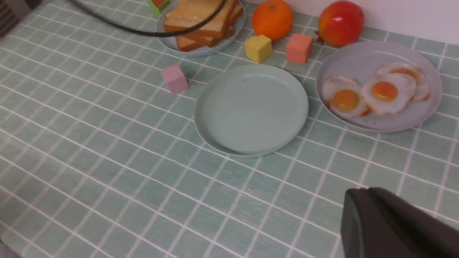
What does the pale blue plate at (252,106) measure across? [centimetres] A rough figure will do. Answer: 19
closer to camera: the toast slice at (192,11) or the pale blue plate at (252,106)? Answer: pale blue plate
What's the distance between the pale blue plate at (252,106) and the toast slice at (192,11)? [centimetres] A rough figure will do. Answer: 25
